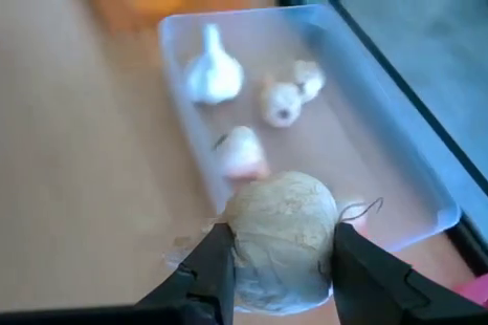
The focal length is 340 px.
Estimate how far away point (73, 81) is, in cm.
32.1
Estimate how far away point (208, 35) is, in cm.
30.4
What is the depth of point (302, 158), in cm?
34.3
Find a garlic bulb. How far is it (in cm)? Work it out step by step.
Position in the image: (214, 73)
Endpoints: (215, 25), (215, 104)
Apparent span = 104 - 25 = 79 px
Physical span ≈ 7.0 cm
Depth = focal length × physical span / apparent span = 340 × 7.0 / 79 = 30.1 cm
